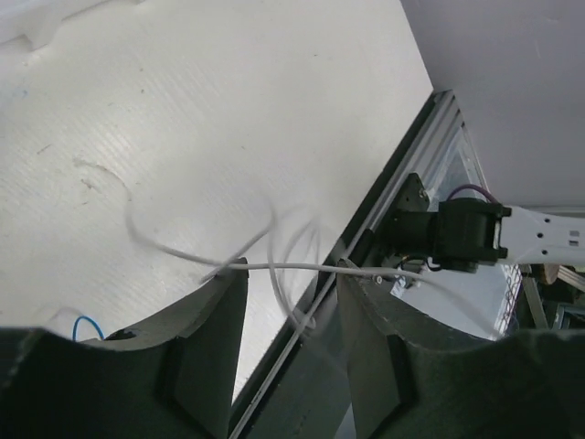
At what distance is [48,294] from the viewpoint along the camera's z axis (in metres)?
0.243

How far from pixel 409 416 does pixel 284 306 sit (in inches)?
13.19

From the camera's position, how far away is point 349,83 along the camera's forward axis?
452 millimetres

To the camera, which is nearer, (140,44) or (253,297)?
(140,44)

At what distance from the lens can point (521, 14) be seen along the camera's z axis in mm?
508

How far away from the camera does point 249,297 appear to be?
358 millimetres

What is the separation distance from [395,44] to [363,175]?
21.0 cm

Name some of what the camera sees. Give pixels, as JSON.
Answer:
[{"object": "wire", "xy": [292, 266]}]

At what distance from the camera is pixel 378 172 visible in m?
0.502

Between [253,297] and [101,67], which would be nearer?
[101,67]

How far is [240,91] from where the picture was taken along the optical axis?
34.4 cm

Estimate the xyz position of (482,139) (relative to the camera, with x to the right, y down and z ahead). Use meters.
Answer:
(0.361, -0.165, 0.686)

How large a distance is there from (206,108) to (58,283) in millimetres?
183

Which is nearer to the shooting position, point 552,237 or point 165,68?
point 165,68

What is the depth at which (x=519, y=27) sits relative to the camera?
522 millimetres

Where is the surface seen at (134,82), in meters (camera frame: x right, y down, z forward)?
(-0.125, -0.111, 0.277)

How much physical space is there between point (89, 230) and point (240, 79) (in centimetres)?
19.3

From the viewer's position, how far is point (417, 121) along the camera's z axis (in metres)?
0.581
